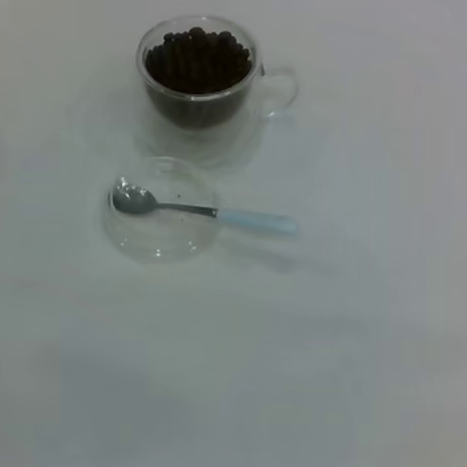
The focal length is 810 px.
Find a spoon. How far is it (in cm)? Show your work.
Position in the image: (133, 199)
Edges: (111, 191), (290, 236)
Size in the image = √((290 − 111)² + (236 − 191)²) = 185 px
Real size ≈ 13.4 cm
Distance from the camera = focal length × real size ÷ size in the image = 810 × 13.4 ÷ 185 = 58.7 cm
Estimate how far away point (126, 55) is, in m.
0.673
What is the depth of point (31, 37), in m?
0.686
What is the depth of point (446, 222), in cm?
57.5
